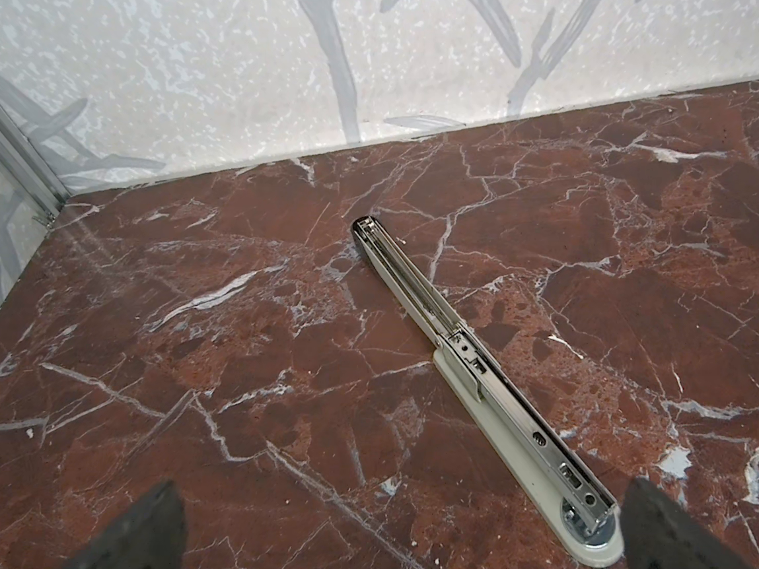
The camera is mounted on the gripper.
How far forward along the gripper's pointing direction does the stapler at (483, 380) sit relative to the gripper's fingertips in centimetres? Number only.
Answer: 15.9
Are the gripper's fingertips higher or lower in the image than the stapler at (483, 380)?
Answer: lower
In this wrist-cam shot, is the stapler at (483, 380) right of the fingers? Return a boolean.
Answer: true
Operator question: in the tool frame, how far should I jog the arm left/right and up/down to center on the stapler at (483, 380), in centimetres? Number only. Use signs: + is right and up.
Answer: (5.5, -11.0)
